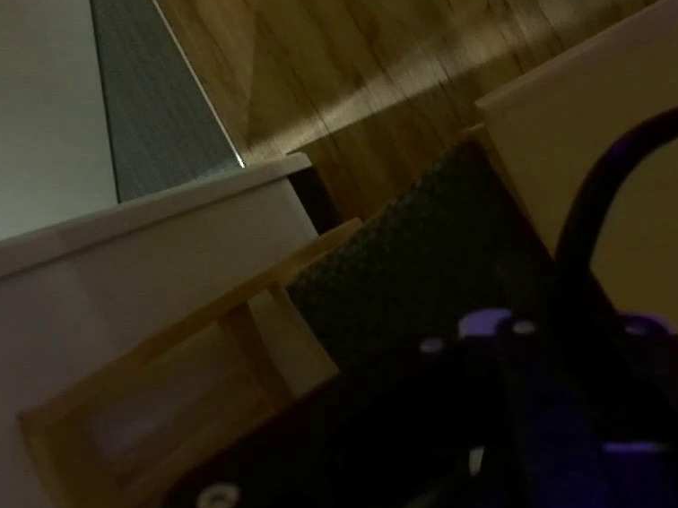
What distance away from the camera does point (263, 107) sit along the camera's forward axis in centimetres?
160.2

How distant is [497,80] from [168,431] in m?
0.91

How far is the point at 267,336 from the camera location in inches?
44.44

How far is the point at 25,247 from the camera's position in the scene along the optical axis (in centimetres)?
93.4

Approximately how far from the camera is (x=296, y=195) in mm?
1493

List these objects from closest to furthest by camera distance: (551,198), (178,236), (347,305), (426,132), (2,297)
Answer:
(551,198) < (2,297) < (347,305) < (178,236) < (426,132)

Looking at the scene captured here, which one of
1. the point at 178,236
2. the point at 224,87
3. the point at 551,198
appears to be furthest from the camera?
the point at 224,87

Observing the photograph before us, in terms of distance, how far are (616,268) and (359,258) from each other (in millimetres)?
519

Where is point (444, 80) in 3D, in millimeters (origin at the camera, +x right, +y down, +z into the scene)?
(226, -374, 1388)

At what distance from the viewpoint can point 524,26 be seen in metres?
1.28

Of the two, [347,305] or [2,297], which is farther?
[347,305]

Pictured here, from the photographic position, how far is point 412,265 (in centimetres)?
98.1

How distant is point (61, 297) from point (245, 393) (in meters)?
0.30

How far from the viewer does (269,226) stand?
53.92 inches

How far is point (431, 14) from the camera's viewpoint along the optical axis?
1361 millimetres

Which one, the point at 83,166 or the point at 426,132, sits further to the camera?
the point at 83,166

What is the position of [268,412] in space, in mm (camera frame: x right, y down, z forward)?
(-110, 255, 1088)

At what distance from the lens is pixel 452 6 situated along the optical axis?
52.61 inches

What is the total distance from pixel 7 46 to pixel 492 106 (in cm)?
136.6

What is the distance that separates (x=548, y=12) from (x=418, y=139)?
383 millimetres

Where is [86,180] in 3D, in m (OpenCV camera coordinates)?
(-0.601, -0.179, 1.686)

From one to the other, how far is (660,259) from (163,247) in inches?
32.00

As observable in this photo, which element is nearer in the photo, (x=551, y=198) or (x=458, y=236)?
(x=551, y=198)
